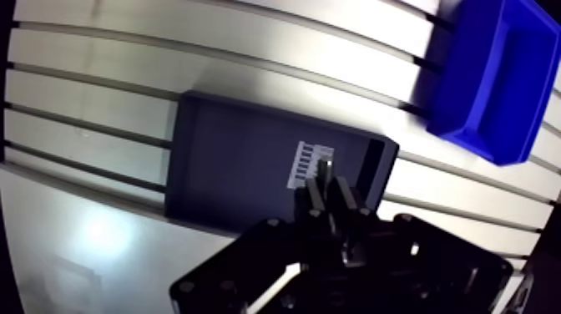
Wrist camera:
deeper object, the spot at pixel [110, 151] vs the blue bin at [457, 83]:
spot at pixel [110, 151]
the spot at pixel [306, 121]-the spot at pixel [86, 222] closer to camera:
spot at pixel [306, 121]
camera-to-dark tray at [233, 159] distance (centimeters):
32
depth reading for the spot at pixel [366, 91] (centimeters):
31
the spot at pixel [461, 257] depth (from camera) (centimeters):
10
